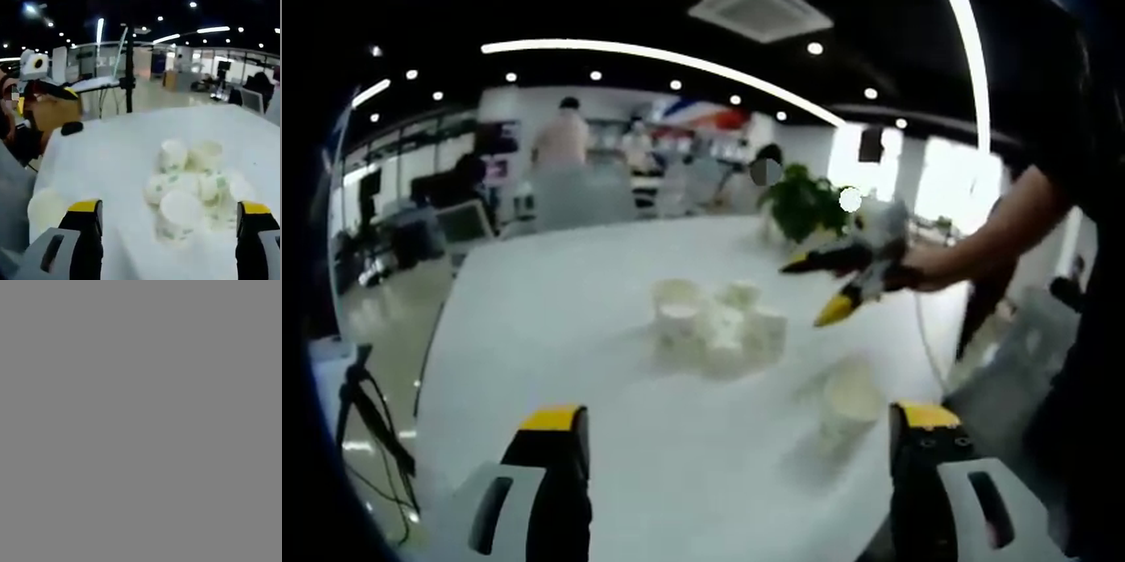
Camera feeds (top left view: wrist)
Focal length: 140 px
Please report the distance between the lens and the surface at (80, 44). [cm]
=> Roughly 465.8 cm from the viewpoint.
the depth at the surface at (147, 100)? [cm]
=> Its depth is about 379.7 cm.
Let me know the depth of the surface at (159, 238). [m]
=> Depth: 0.171 m.
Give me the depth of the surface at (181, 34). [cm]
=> 411.5 cm or so.
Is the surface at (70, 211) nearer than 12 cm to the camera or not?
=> yes
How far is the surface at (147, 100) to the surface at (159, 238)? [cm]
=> I get 384.8 cm.
